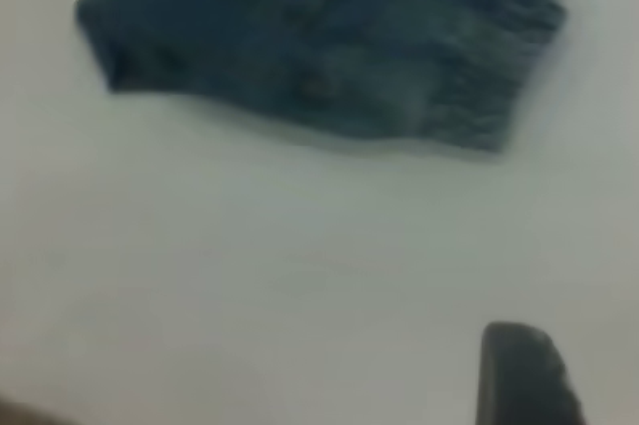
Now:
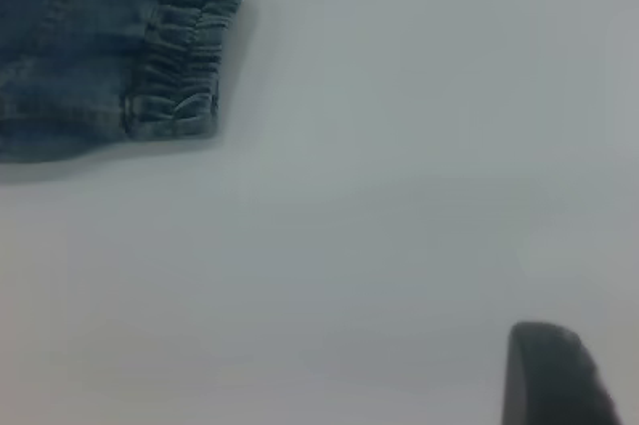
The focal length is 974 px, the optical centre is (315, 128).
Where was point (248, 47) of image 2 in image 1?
[552, 77]
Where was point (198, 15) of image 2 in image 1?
[512, 39]
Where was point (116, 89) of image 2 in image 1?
[425, 92]
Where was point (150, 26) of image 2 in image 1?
[468, 41]
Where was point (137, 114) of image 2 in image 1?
[438, 120]
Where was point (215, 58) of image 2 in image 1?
[519, 83]
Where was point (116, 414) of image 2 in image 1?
[361, 374]
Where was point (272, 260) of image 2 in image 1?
[527, 282]
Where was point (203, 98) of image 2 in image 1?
[498, 119]
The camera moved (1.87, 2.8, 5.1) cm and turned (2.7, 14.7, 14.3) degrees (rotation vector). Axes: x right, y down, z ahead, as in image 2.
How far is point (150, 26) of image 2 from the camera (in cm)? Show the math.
In image 1: (468, 41)
Lens distortion: small
Without the rotation = (468, 41) rotated by (-2.7, -14.7, -14.3) degrees = (199, 83)
Parallax in y = 83 - 26 = 57 px
Pixels from centre = 83 - 128 = -45 px
Depth = (focal length × move down - pixels from centre × move ahead) / parallax = (974 × 2.8 - (-45) × 5.1) / 57 = (2727.2 - (-229.5)) / 57 = 2956.7 / 57 = 51.9 cm
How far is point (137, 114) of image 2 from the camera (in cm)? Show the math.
In image 1: (438, 120)
Lens distortion: small
Without the rotation = (438, 120) rotated by (-2.7, -14.7, -14.3) degrees = (189, 167)
Parallax in y = 167 - 114 = 53 px
Pixels from centre = 167 - 128 = 39 px
Depth = (focal length × move down - pixels from centre × move ahead) / parallax = (974 × 2.8 - 39 × 5.1) / 53 = (2727.2 - 198.9) / 53 = 2528.3 / 53 = 47.7 cm
